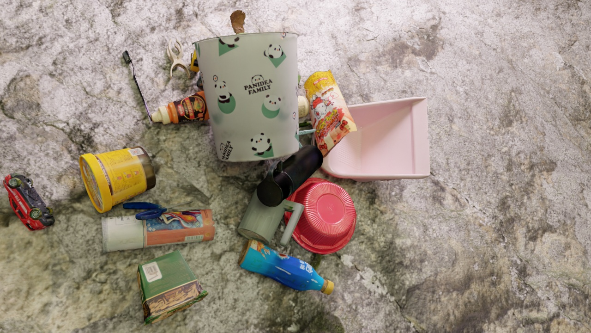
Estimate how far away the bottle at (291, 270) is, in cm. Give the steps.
Edges: (241, 251), (333, 289)
Actual span across the view ≈ 21.8 cm
Apparent span = √((333 − 241)² + (289 − 251)²) = 100 px
Focal length ≈ 420 px
Depth = focal length × actual span ÷ apparent span = 420 × 21.8 ÷ 100 = 91.6 cm
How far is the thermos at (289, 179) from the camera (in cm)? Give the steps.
Edges: (260, 201), (318, 148)
Actual span across the view ≈ 17.6 cm
Apparent span = √((318 − 260)² + (201 − 148)²) = 79 px
Depth = focal length × actual span ÷ apparent span = 420 × 17.6 ÷ 79 = 93.6 cm
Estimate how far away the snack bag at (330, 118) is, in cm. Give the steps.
Edges: (310, 76), (339, 141)
Actual span across the view ≈ 18.1 cm
Apparent span = √((339 − 310)² + (141 − 76)²) = 71 px
Depth = focal length × actual span ÷ apparent span = 420 × 18.1 ÷ 71 = 107.1 cm
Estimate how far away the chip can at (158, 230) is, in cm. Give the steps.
Edges: (102, 235), (214, 225)
Actual span across the view ≈ 22.8 cm
Apparent span = √((214 − 102)² + (235 − 225)²) = 112 px
Depth = focal length × actual span ÷ apparent span = 420 × 22.8 ÷ 112 = 85.5 cm
